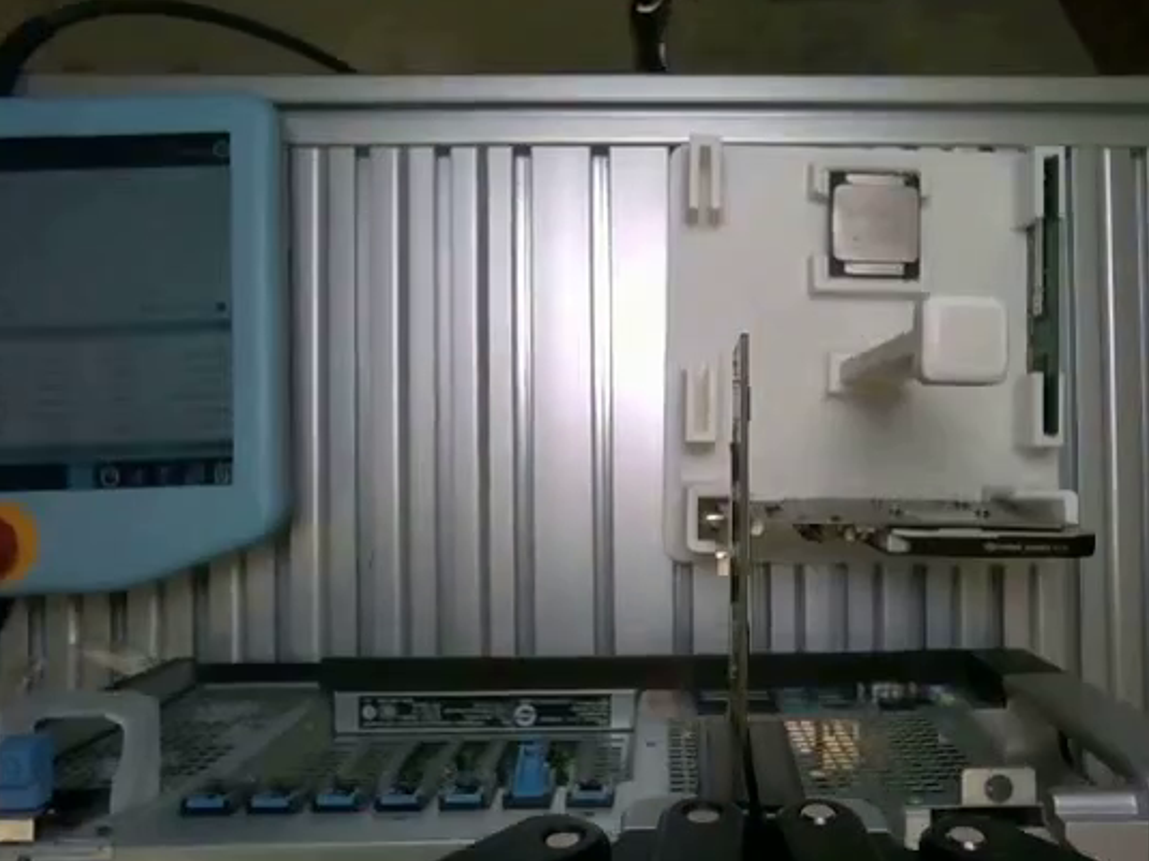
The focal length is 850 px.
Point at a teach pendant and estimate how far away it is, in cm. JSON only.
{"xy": [121, 336], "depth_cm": 38.5}
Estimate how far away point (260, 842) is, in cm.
24.8
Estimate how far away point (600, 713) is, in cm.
40.2
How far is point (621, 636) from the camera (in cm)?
42.2
